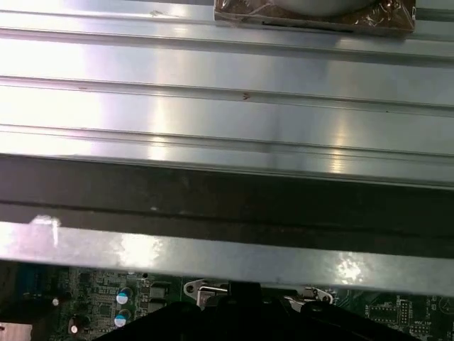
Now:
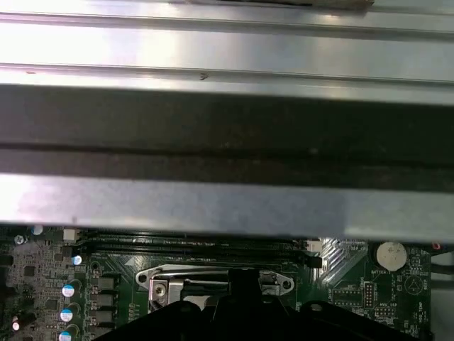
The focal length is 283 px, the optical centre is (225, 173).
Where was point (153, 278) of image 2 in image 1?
[201, 289]
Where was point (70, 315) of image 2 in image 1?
[123, 320]
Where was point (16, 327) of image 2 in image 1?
[74, 330]
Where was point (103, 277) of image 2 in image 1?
[154, 286]
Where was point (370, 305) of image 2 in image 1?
[405, 322]
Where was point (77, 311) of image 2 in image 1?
[128, 317]
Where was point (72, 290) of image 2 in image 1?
[125, 298]
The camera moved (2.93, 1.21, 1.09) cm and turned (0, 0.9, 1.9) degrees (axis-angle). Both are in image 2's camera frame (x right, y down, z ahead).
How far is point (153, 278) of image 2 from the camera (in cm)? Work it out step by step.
Same point in image 1: (201, 289)
Lens distortion: small
Without the rotation = (201, 289) rotated by (0, -0.9, -1.9) degrees = (200, 290)
Shift in x = 200 - 153 = 47 px
Pixels from centre = 200 - 225 = -25 px
Depth = (focal length * move right - pixels from centre * move ahead) / shift = (283 * 2.93 - (-25) * 1.09) / 47 = (829.19 - (-27.25)) / 47 = 856.44 / 47 = 18.2 cm
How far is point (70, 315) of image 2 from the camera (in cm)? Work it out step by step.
Same point in image 1: (123, 320)
Lens distortion: small
Without the rotation = (123, 320) rotated by (0, -0.9, -1.9) degrees = (123, 324)
Shift in x = 123 - 70 = 53 px
Pixels from centre = 123 - 225 = -102 px
Depth = (focal length * move right - pixels from centre * move ahead) / shift = (283 * 2.93 - (-102) * 1.09) / 53 = (829.19 - (-111.18)) / 53 = 940.37 / 53 = 17.7 cm
